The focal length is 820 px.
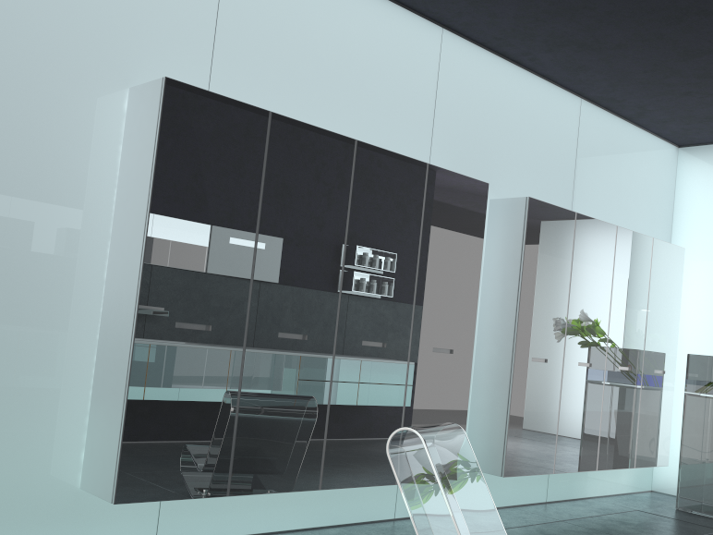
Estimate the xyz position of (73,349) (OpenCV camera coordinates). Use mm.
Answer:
(-1514, 440, 4389)

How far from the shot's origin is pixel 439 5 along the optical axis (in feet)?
19.7

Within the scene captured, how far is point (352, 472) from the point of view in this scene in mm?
5228

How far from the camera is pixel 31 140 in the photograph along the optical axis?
4240 mm

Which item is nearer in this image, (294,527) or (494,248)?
(294,527)

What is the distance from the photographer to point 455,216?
590cm

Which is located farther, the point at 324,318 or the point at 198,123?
the point at 324,318

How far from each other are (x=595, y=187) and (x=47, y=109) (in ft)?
17.5

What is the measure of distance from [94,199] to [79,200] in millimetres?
84

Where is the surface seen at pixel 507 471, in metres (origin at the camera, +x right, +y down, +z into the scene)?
(1.18, 1.59, 6.35)

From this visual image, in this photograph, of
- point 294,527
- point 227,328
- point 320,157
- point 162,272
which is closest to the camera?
point 162,272

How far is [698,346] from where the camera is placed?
8.59m

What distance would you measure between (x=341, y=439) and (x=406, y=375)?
69 cm

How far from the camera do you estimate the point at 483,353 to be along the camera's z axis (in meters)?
6.62

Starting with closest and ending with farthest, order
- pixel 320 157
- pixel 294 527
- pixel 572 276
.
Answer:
pixel 320 157 < pixel 294 527 < pixel 572 276

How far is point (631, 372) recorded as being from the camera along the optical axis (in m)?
7.63

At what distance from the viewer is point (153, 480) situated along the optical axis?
4271mm

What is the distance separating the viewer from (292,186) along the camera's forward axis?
16.0ft

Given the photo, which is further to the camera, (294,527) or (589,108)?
(589,108)

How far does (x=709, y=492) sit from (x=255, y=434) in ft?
16.1

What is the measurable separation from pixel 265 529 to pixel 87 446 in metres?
1.41

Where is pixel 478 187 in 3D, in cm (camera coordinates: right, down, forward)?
(91, -59, 607)

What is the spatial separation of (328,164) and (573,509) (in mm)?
4092
